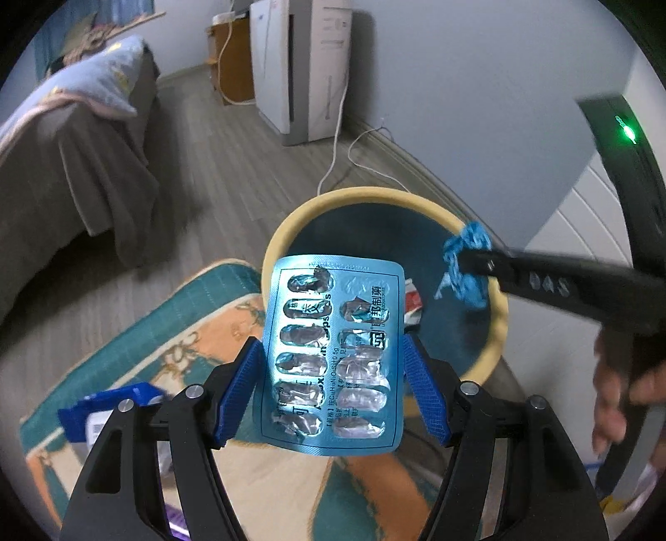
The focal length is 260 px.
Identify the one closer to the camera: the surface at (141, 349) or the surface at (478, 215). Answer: surface at (141, 349)
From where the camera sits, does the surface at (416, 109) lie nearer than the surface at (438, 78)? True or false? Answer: false
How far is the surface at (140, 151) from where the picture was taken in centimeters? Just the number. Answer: 56.5
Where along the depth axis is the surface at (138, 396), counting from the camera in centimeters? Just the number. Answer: 15.4
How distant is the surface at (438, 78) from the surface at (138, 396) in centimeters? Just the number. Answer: 81.0
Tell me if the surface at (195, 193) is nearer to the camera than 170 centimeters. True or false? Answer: true
